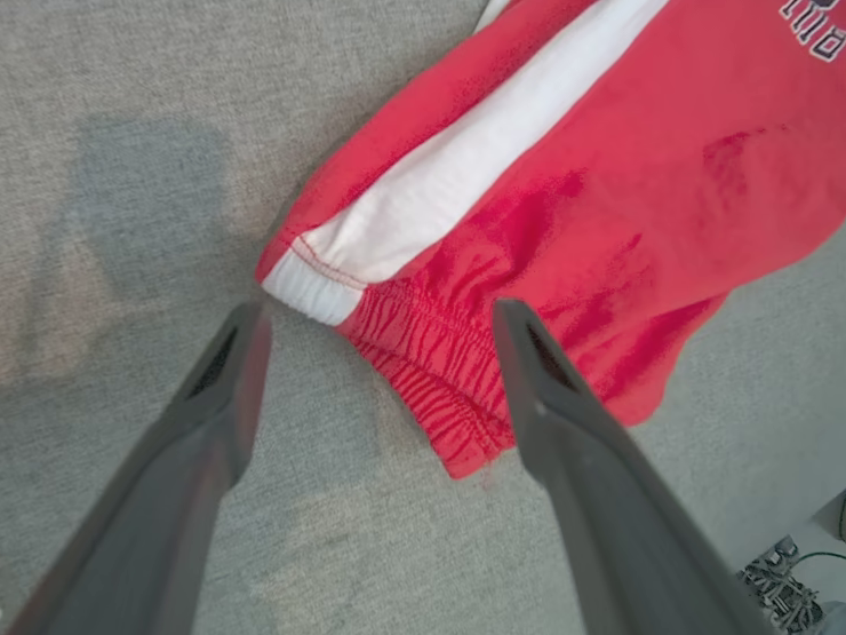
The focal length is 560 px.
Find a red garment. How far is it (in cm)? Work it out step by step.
Location: (636, 134)
Opposite edges: (489, 1), (772, 272)
Span in pixels = √((772 − 489)² + (272 − 1)²) = 392 px
True span ≈ 15.1 cm
Distance from the camera = focal length × true span ÷ span in pixels = 560 × 15.1 ÷ 392 = 21.6 cm
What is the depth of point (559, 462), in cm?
7.4
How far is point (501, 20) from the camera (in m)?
0.18
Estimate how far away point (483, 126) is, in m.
0.15
